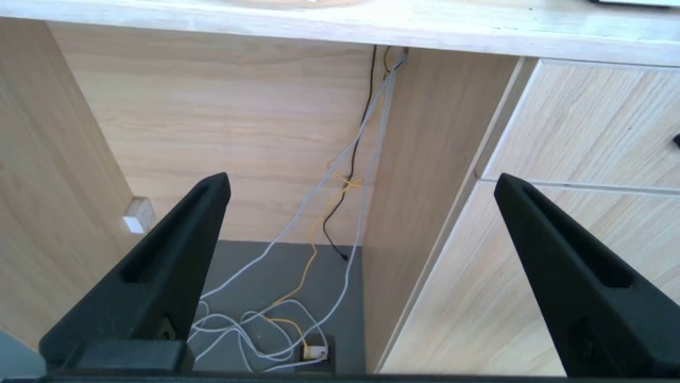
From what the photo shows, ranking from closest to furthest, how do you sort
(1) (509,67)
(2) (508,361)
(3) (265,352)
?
(1) (509,67), (2) (508,361), (3) (265,352)

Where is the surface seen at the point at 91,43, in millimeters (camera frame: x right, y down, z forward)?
(-531, -337, 765)

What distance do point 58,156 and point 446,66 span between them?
2.710 feet

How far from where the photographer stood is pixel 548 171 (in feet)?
1.096

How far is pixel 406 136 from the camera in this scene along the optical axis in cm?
66.6

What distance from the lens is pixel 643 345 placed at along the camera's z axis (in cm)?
7.0

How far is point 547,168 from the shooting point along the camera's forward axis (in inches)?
13.02

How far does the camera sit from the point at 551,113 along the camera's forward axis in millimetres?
287

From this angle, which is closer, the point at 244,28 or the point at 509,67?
the point at 244,28

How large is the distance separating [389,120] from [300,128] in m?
0.227

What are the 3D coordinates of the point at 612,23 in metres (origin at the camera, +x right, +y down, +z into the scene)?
(0.201, -0.131, 0.266)

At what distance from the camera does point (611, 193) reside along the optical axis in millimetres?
355

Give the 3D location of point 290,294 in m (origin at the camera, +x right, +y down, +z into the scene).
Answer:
(-0.156, 0.293, 1.124)

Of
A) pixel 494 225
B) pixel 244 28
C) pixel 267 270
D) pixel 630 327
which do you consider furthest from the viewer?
pixel 267 270

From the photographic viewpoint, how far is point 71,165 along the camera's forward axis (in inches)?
32.54

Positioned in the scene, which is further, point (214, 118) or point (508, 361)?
point (214, 118)

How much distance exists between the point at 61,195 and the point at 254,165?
44.0 cm

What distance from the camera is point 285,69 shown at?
0.795m

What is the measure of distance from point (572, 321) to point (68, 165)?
100.2cm

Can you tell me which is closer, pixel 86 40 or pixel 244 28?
pixel 244 28

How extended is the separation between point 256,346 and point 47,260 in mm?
547

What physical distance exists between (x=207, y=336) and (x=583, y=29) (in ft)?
3.578

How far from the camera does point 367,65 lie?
0.780 m
